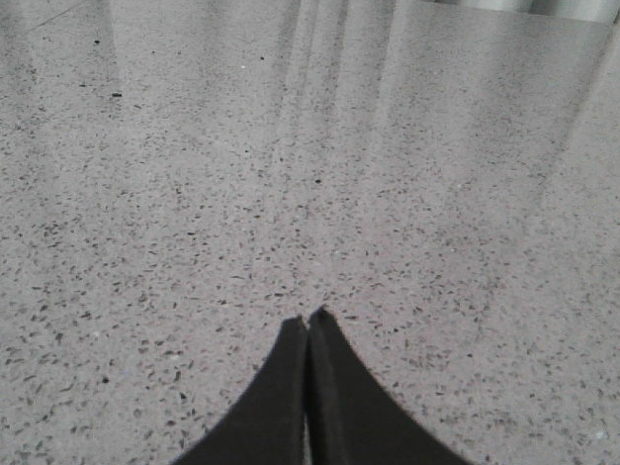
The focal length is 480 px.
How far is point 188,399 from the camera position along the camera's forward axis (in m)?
0.15

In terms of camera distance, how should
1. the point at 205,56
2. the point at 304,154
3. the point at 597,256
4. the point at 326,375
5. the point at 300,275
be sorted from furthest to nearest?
the point at 205,56 → the point at 304,154 → the point at 597,256 → the point at 300,275 → the point at 326,375

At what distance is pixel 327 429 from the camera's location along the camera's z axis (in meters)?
0.07

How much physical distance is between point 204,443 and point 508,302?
0.15 m

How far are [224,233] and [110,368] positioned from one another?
0.07m

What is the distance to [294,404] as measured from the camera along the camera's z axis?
0.08 m

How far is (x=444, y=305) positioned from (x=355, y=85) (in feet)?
0.70

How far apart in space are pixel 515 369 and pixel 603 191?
0.15 metres

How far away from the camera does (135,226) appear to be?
20.7cm

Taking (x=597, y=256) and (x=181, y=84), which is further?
(x=181, y=84)

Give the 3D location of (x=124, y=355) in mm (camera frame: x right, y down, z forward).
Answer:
(-59, 39, 157)

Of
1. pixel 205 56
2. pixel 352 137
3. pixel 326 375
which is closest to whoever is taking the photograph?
pixel 326 375

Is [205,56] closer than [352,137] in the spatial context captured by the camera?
No

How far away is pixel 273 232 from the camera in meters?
0.21

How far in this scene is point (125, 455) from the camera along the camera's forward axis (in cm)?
13.3

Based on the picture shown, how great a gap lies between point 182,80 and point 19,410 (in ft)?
0.80

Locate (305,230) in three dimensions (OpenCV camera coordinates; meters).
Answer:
(-0.002, -0.001, 0.215)

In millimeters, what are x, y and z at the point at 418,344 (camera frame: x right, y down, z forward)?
(38, 39, 171)

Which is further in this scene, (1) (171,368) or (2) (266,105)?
(2) (266,105)

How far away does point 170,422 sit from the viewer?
14.1cm

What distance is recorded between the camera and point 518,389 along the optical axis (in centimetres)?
16.0

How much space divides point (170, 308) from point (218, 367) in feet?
0.10

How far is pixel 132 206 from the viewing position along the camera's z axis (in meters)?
0.22
